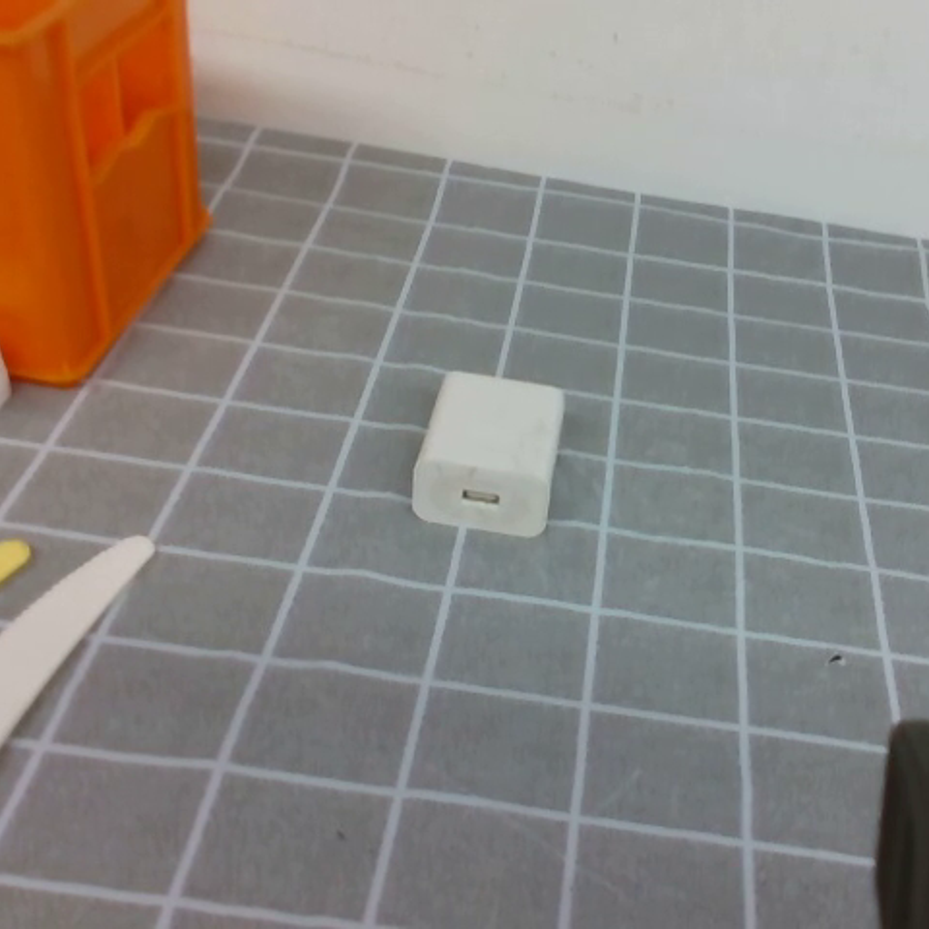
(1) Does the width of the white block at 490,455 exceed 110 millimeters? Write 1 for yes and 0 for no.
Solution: 0
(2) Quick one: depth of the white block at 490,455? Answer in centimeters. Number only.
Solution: 38.9
